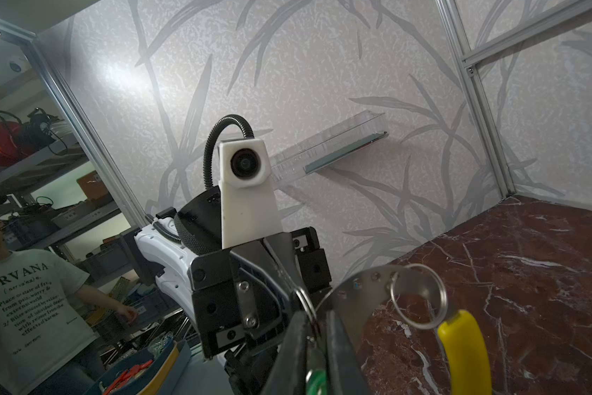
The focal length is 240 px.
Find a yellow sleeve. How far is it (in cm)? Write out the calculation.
Location: (463, 353)
Endpoints: (447, 359), (486, 350)
Apparent size = √((486 − 447)² + (359 − 350)²) = 40 px
Physical size ≈ 1.7 cm
Depth = focal length × physical size ÷ apparent size = 240 × 1.7 ÷ 40 = 10.2 cm
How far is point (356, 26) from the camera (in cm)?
66.9
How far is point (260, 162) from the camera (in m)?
0.178
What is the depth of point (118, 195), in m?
0.667
